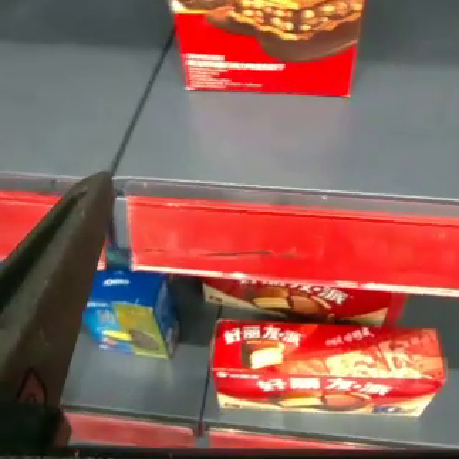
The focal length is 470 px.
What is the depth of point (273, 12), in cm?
25.8
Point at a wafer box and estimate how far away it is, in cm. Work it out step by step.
Location: (267, 19)
Endpoints: (174, 22), (361, 22)
Apparent size = 361 - 174 = 187 px
Real size ~ 10.6 cm
Distance = focal length * real size / apparent size = 470 * 10.6 / 187 = 26.6 cm
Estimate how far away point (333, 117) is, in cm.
27.5
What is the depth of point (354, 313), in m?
0.548
